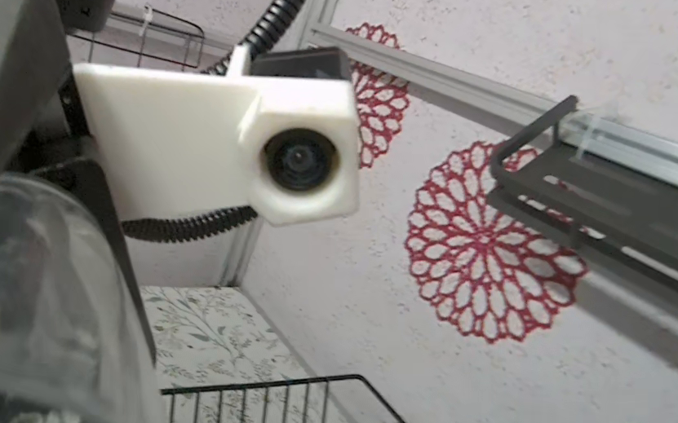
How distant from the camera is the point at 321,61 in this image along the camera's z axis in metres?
0.16

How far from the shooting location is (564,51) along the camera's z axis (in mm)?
631

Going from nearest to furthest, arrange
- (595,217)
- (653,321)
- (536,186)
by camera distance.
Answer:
(595,217) < (536,186) < (653,321)

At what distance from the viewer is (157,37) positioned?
0.70 meters

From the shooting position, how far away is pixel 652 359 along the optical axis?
568 millimetres

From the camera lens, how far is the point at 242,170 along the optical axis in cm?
15.6

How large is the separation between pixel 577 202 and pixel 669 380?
173mm

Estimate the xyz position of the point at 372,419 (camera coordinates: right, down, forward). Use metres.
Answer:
(0.033, 0.254, 0.763)

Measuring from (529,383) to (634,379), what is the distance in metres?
0.09

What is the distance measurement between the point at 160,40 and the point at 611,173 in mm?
532

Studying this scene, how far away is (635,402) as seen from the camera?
0.57 m

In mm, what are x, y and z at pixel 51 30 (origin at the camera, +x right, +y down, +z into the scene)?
(-61, -36, 104)

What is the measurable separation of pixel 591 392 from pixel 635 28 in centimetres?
32.1

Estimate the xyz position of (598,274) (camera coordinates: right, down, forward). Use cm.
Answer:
(23.2, 5.4, 60.1)

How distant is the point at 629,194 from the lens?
534 millimetres

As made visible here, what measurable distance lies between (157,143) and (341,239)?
2.242ft

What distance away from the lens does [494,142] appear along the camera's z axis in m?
0.68

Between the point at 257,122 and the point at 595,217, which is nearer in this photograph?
the point at 257,122

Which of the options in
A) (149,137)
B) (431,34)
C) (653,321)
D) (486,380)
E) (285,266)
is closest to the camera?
(149,137)

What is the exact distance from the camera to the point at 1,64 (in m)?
0.09

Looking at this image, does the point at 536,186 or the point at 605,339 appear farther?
the point at 605,339

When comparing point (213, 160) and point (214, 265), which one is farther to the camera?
point (214, 265)

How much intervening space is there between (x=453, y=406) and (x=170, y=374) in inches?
13.11
